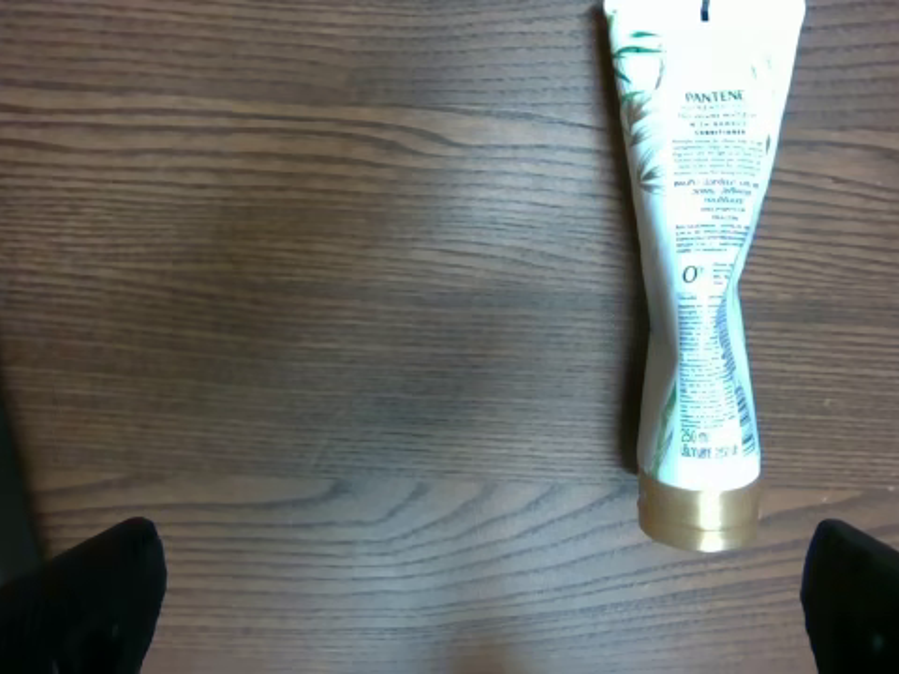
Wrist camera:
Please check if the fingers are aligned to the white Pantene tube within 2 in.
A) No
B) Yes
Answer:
A
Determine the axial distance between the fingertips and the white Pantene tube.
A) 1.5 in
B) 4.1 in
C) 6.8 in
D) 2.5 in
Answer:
C
